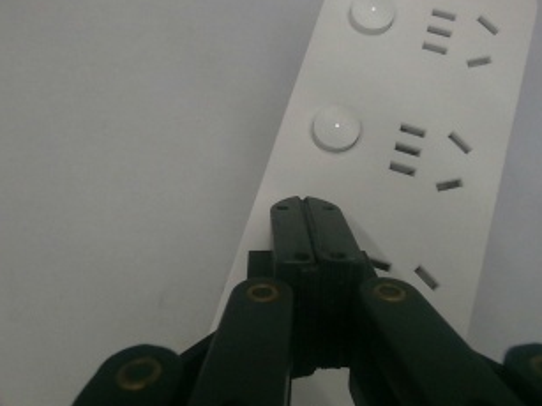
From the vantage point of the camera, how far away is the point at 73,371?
130 millimetres

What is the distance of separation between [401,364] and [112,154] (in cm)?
13.0

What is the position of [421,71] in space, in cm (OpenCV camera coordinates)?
(4.6, -4.0, 11.9)

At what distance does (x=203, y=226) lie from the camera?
0.141 metres

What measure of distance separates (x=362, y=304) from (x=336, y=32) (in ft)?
0.294

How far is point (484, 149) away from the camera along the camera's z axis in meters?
0.113

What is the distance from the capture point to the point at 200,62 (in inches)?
6.14

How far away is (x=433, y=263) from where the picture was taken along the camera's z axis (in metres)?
0.106

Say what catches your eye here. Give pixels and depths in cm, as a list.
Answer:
- power strip [405, 163]: 11.3 cm

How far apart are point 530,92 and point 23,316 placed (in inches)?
8.27

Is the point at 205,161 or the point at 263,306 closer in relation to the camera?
the point at 263,306

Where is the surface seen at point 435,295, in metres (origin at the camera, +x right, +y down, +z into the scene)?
(0.044, 0.025, 0.104)

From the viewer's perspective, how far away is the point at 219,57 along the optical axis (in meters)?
0.156

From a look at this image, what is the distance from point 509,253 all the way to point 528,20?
3.05 inches

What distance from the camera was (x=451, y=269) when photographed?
10.6cm

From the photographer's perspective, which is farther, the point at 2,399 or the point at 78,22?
the point at 78,22

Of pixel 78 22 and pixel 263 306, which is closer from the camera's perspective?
pixel 263 306

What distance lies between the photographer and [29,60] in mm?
156
